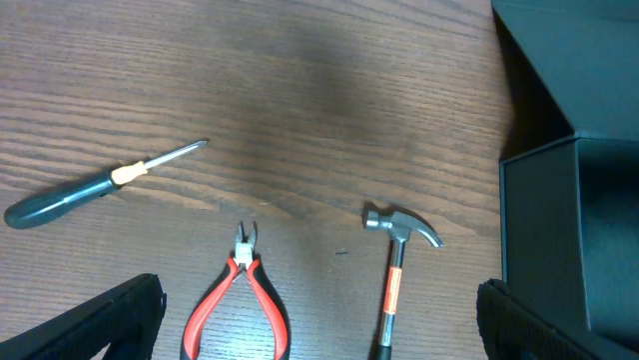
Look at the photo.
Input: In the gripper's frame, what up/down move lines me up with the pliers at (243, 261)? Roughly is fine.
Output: The gripper should go 9 cm down.
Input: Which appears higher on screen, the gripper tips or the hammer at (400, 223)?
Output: In the image, the hammer at (400, 223) appears higher than the gripper tips.
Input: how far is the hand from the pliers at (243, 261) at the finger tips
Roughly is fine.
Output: Something like 17 cm.
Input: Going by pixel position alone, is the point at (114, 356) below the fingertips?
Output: Yes.
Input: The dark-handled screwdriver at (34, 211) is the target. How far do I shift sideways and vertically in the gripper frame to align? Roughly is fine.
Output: Shift 21 cm left and 5 cm down.
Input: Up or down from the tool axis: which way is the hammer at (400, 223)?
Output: Go down.
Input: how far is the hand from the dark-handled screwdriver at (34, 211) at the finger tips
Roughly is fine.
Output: Something like 25 cm.
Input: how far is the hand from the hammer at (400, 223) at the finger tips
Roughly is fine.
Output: Something like 18 cm.
